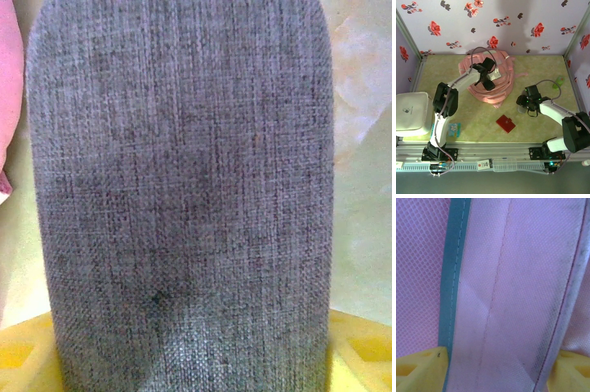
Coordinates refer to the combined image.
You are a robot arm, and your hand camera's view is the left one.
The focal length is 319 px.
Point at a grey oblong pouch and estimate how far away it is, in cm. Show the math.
Location: (179, 188)
Opposite edges: (37, 196), (332, 196)
Span in the image = 332 - 37 = 295 px
Physical span: about 5.6 cm
Distance from the camera = focal length * physical span / span in the image = 319 * 5.6 / 295 = 6.1 cm
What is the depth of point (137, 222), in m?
0.058
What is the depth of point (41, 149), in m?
0.059
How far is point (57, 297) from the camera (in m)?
0.062
